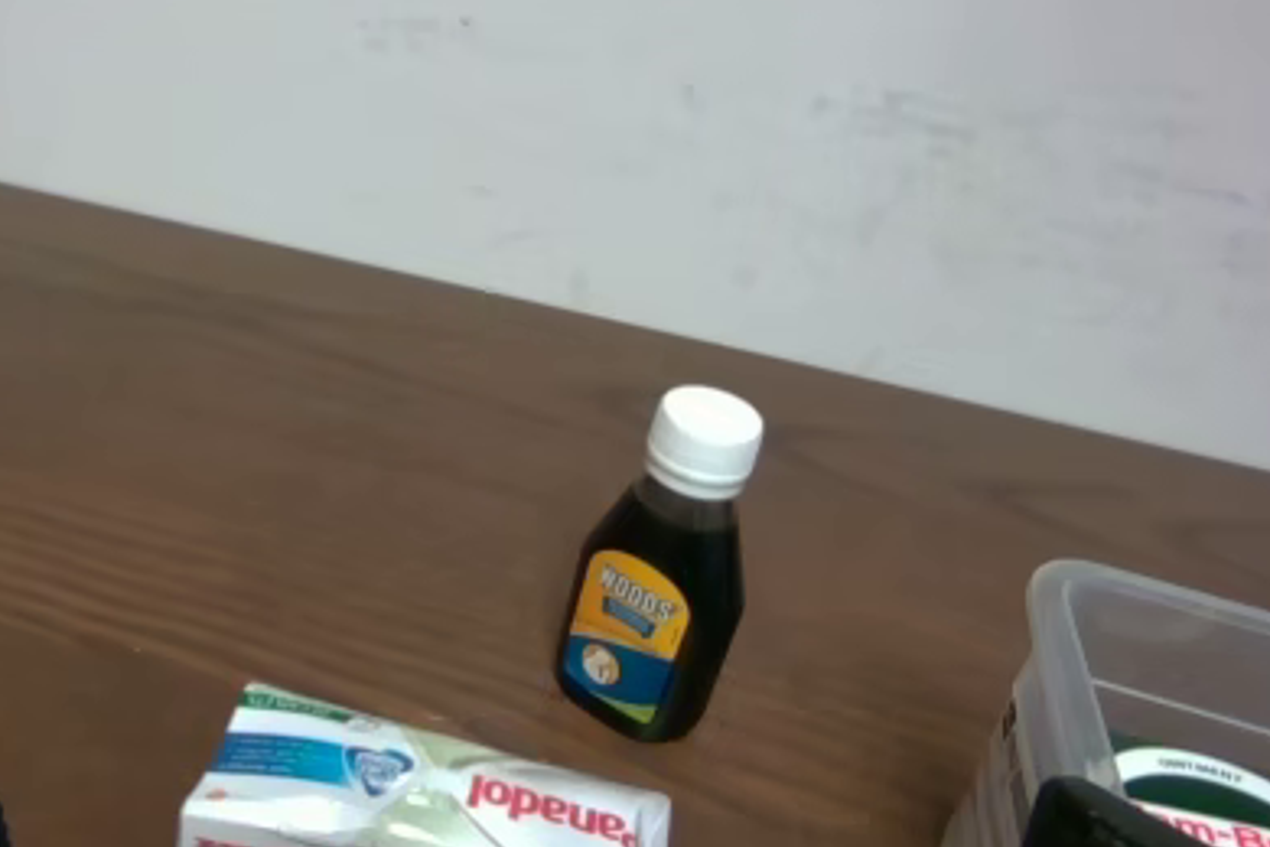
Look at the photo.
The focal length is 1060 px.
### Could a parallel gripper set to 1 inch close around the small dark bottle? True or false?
False.

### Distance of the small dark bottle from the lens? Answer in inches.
12.4 inches.

